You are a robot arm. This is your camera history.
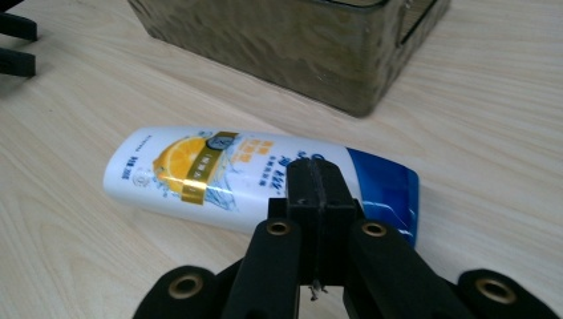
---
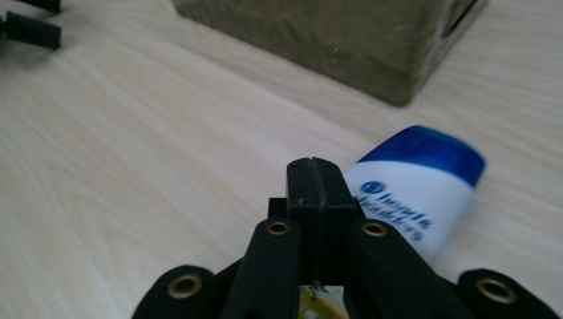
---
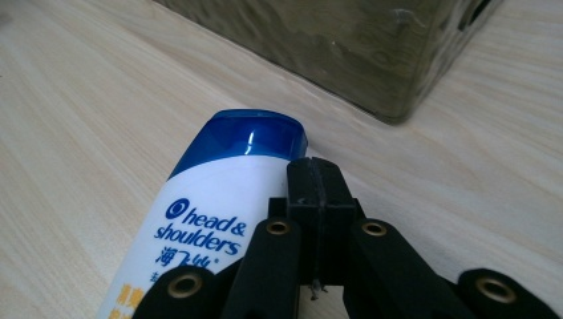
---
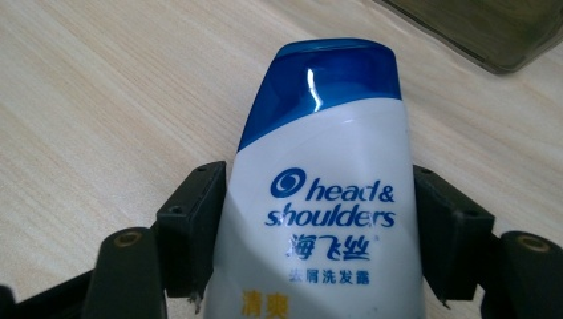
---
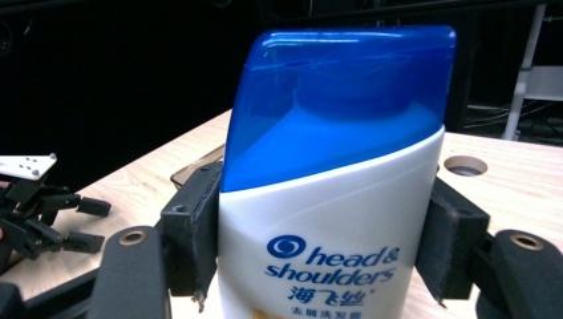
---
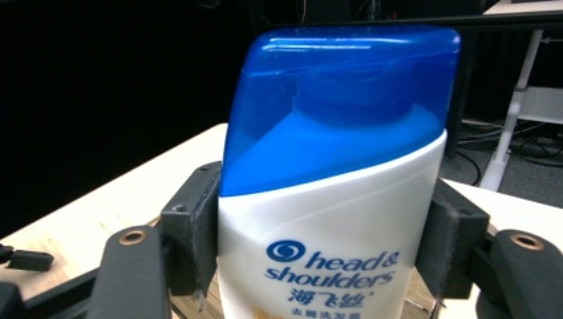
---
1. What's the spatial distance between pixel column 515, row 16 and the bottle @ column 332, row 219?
98.7cm
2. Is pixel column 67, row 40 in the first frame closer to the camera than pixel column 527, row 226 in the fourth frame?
No
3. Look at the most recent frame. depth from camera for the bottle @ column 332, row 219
6.7cm
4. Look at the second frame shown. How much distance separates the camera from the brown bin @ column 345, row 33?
17.5cm
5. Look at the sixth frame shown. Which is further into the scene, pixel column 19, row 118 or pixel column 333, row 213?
Pixel column 19, row 118
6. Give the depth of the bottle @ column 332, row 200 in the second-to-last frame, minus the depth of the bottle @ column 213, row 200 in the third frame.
-3.6cm
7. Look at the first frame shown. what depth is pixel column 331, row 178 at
8.8cm
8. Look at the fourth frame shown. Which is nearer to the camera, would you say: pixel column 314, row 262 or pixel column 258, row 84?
Pixel column 314, row 262
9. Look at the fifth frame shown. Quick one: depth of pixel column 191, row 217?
6.7cm
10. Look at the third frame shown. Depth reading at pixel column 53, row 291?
12.9cm
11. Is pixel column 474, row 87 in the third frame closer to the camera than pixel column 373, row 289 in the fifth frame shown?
No
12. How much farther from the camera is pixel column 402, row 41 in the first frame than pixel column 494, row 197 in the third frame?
6.1cm
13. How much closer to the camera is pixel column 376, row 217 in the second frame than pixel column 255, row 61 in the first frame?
9.2cm
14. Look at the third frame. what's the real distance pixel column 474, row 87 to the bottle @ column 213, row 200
14.0cm
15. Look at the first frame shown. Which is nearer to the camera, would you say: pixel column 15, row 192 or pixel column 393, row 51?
Pixel column 393, row 51
